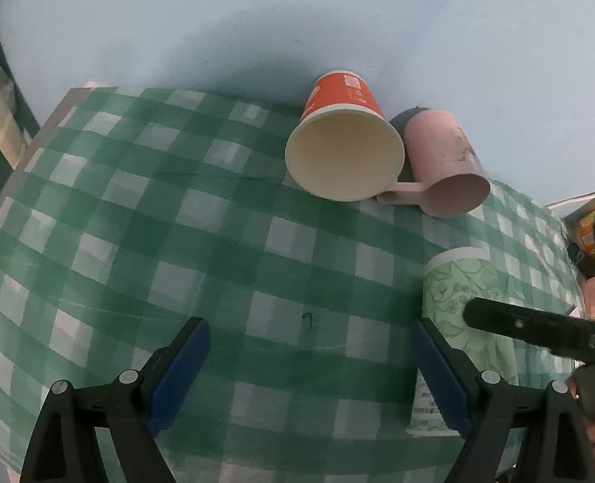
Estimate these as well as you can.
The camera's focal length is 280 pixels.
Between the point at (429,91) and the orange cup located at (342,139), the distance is 0.148 metres.
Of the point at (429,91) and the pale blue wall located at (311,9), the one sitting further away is the point at (429,91).
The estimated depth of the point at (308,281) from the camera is 0.200 metres.
